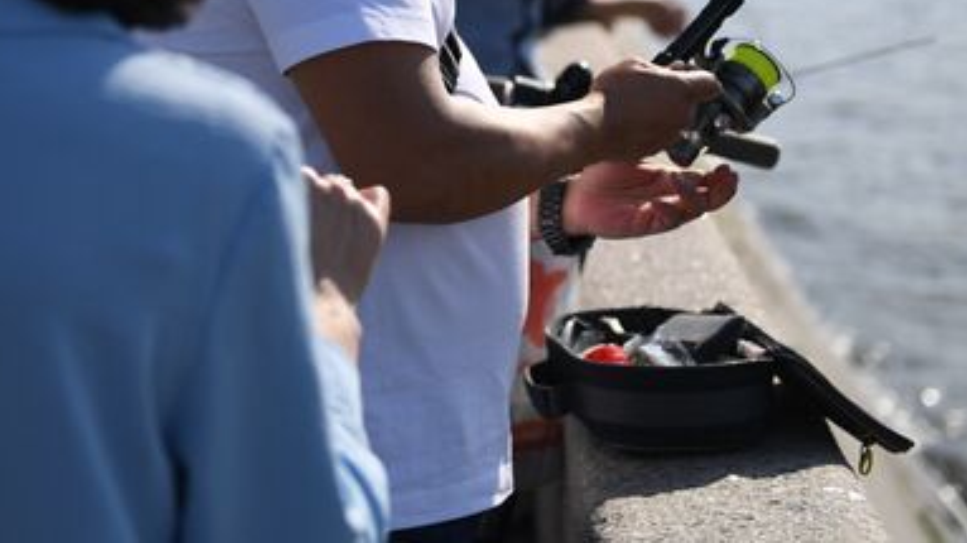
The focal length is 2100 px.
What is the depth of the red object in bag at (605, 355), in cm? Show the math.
Endpoints: (580, 355), (630, 358)
Actual size ≈ 7.7 cm
Apparent size = √((630 − 580)² + (358 − 355)²) = 50 px
Distance = focal length × actual size / apparent size = 2100 × 7.7 / 50 = 323.4 cm
